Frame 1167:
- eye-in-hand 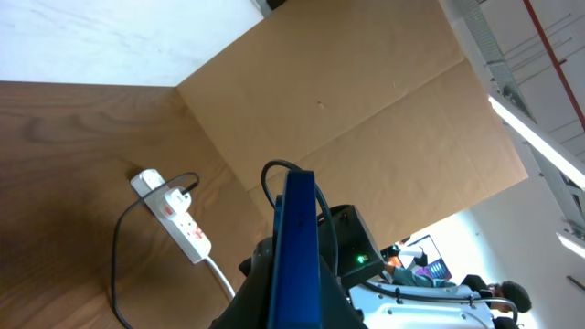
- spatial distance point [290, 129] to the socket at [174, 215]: 48.0 cm
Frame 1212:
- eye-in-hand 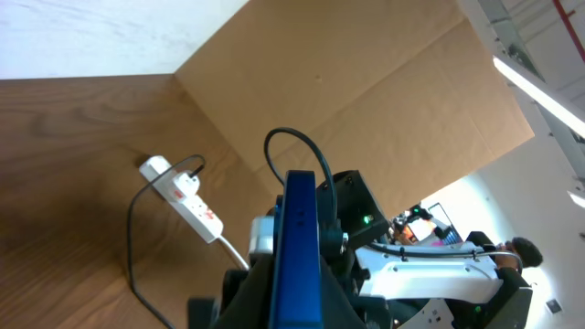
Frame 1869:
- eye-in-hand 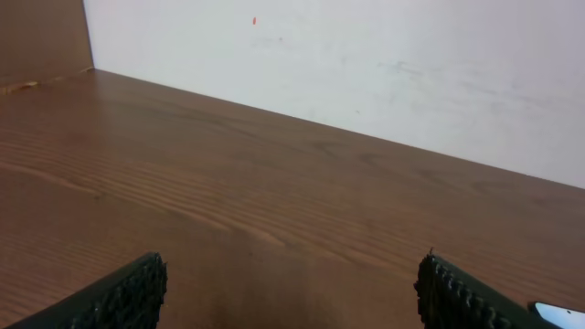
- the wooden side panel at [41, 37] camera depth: 53.8 cm
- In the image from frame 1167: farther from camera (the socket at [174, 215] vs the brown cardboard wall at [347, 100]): The brown cardboard wall
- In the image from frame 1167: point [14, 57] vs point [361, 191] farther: Point [361, 191]
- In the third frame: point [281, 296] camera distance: 27.3 cm
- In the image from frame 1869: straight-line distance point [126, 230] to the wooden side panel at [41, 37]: 48.0 cm
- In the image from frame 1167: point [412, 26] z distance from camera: 80.5 cm
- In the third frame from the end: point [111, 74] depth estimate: 62.9 cm
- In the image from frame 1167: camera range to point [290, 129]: 93.2 cm
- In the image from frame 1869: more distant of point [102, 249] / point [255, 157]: Point [255, 157]
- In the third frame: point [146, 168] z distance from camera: 39.5 cm
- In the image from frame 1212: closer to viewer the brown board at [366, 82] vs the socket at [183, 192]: The socket
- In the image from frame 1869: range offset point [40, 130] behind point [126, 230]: 12.1 cm
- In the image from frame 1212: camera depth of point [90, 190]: 46.2 cm
